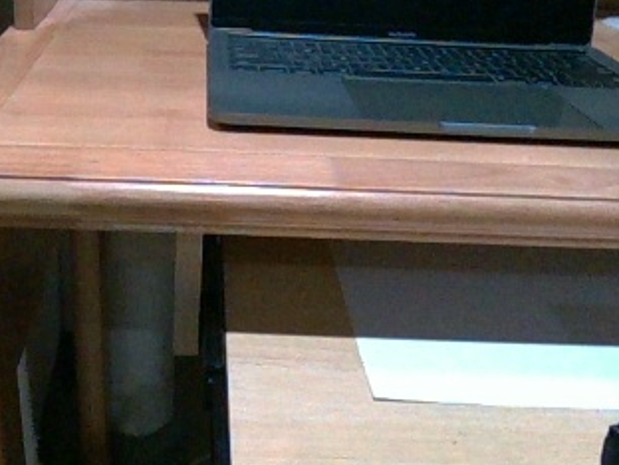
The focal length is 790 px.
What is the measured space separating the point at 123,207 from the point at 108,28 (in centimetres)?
32.1

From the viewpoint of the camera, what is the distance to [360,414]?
346 mm

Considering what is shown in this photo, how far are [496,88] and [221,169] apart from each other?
0.222 m

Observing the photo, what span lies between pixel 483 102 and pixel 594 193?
0.118 meters

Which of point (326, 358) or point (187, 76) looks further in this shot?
point (187, 76)

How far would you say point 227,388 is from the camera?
35.0 cm

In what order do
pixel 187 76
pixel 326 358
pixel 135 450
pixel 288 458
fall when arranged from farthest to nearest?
1. pixel 135 450
2. pixel 187 76
3. pixel 326 358
4. pixel 288 458

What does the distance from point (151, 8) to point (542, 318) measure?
0.435 meters

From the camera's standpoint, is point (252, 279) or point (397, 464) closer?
point (397, 464)

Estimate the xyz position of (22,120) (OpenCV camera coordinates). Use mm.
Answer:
(-155, -61, 418)

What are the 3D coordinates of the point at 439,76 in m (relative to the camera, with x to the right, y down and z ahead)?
(0.083, -0.100, 0.534)

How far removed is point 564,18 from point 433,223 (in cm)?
34.0

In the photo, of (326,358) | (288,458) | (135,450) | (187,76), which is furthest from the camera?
(135,450)

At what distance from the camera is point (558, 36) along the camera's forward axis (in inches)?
25.31

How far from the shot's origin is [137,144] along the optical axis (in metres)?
0.399

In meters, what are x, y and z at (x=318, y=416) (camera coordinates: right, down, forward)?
(0.004, 0.079, 0.341)

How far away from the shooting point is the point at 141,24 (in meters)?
0.638

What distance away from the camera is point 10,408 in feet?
1.461

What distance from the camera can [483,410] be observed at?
358mm

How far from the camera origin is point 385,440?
0.330 meters

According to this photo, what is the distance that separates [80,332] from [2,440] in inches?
21.69

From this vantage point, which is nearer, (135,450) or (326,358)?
(326,358)

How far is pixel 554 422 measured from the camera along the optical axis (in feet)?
1.171
